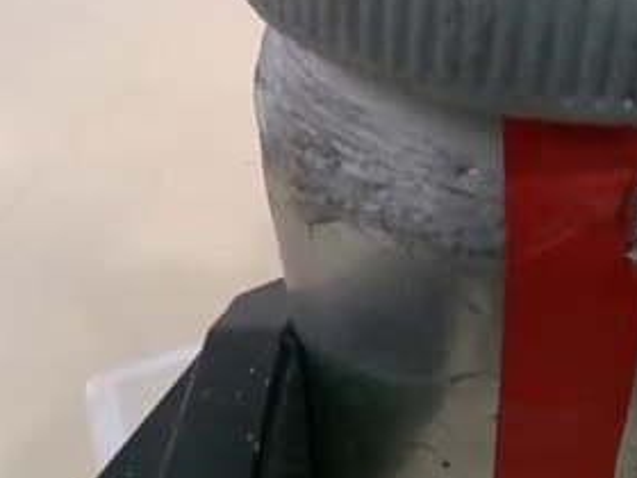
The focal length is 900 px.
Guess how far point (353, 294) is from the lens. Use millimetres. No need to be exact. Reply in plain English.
In camera coordinates, point (353, 294) has a depth of 65mm.
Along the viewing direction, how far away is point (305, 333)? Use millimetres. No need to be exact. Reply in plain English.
The range from the camera to point (305, 333) is 74mm.
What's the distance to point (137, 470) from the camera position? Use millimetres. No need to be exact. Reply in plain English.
The estimated depth of point (137, 470) from the camera is 67mm.
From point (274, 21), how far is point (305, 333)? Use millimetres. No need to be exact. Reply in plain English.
The distance from point (274, 21) to point (305, 333) is 26mm.
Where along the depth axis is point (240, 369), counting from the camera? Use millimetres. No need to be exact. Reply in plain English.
The distance from the camera to point (240, 369) comes out to 74mm.
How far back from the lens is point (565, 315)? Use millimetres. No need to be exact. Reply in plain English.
From the look of it, point (565, 315) is 58mm from the camera.
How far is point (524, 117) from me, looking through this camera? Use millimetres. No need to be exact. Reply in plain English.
The range from the camera to point (524, 117) is 53mm.
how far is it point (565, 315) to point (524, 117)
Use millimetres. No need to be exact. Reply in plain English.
The 3D distance between point (565, 315) and point (524, 117) comes to 14mm.
